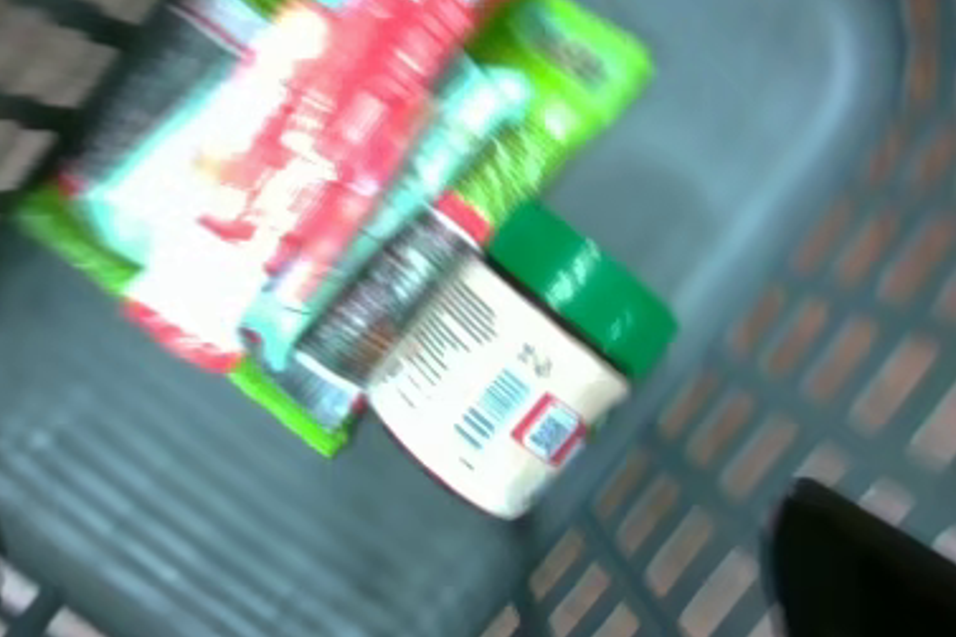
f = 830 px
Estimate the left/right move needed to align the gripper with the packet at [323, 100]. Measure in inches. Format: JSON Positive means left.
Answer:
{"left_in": 0.7}
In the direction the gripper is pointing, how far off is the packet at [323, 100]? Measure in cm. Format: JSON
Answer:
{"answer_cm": 15.2}
